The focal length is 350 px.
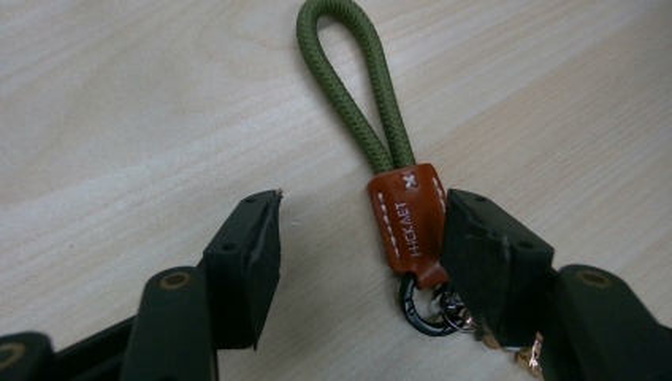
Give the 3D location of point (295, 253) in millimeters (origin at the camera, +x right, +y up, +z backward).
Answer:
(-13, -21, -114)

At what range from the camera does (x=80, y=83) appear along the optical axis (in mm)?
107

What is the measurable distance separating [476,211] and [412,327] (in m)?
0.057

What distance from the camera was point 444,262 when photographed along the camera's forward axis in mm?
107

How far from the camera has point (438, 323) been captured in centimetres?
11.5

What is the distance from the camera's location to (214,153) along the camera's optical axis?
112 millimetres

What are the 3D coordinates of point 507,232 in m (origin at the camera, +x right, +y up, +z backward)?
(0.036, -0.009, -0.071)

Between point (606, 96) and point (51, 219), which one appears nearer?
point (51, 219)

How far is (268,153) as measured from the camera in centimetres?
11.5

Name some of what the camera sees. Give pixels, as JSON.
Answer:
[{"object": "dark metal ring", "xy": [423, 305]}]

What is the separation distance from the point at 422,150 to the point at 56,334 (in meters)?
0.129

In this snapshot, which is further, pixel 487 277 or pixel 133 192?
pixel 133 192

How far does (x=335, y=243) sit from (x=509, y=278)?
0.197 feet

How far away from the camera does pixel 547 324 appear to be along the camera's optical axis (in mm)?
66

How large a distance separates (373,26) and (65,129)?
0.104 meters

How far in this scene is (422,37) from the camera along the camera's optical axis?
12.8 cm

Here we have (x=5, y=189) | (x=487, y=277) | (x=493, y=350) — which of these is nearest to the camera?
(x=487, y=277)

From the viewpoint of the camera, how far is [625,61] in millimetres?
143
